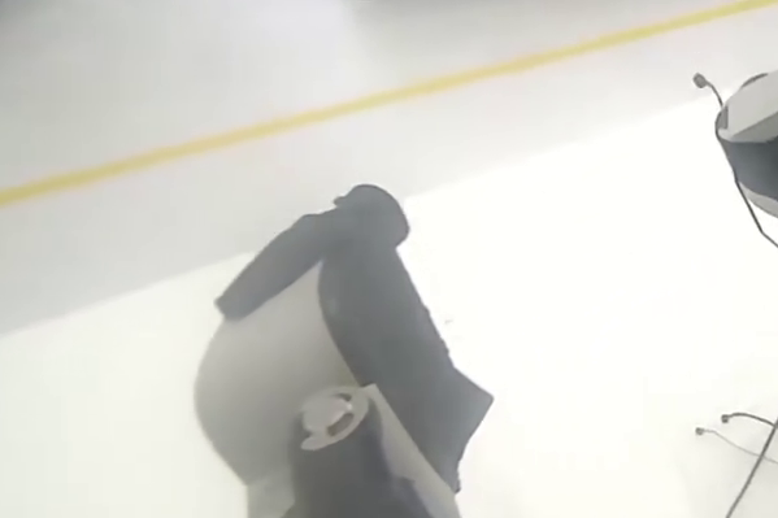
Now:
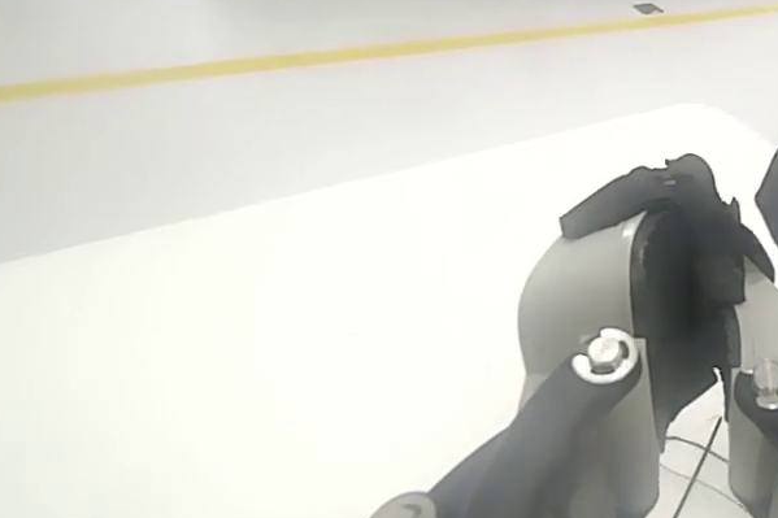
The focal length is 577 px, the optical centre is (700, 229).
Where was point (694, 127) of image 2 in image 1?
hidden
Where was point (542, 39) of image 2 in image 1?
[639, 38]
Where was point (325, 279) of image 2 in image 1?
[422, 271]
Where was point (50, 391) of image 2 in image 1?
hidden
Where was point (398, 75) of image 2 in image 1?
[513, 90]
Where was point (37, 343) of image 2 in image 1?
[201, 336]
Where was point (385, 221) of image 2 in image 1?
[473, 215]
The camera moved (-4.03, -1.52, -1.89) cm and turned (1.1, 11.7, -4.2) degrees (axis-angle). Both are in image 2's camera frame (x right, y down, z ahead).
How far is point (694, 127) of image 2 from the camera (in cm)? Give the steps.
In image 1: hidden, so can't triangulate
Depth ≈ 69.7 cm
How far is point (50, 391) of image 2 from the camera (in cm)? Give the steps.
In image 1: hidden, so can't triangulate
Depth ≈ 34.6 cm
